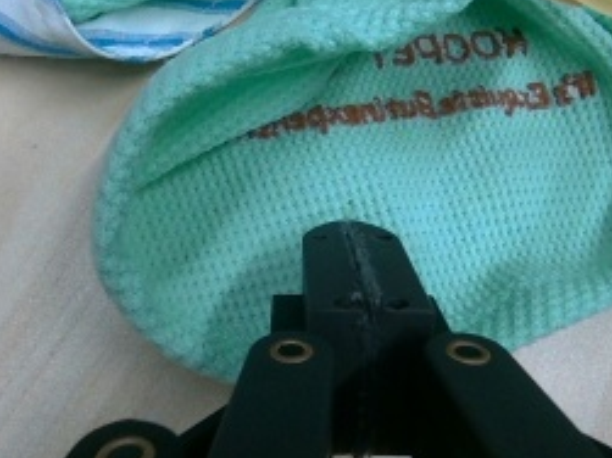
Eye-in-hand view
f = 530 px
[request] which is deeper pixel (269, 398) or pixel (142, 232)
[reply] pixel (142, 232)
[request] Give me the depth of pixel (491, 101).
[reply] 12.1 centimetres
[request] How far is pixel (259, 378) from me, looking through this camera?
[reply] 6.4 centimetres
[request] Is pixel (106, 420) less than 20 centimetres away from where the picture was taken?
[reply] yes
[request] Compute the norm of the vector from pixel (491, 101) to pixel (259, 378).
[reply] 8.8 centimetres
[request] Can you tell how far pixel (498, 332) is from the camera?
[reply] 10.7 centimetres
